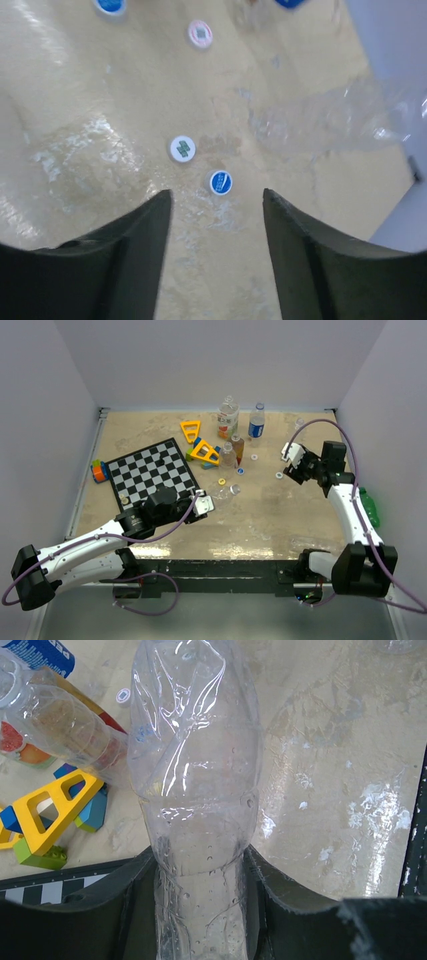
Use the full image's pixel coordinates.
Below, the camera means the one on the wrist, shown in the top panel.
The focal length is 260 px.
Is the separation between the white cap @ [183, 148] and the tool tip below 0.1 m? no
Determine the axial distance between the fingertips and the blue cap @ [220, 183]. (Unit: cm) ~9.5 cm
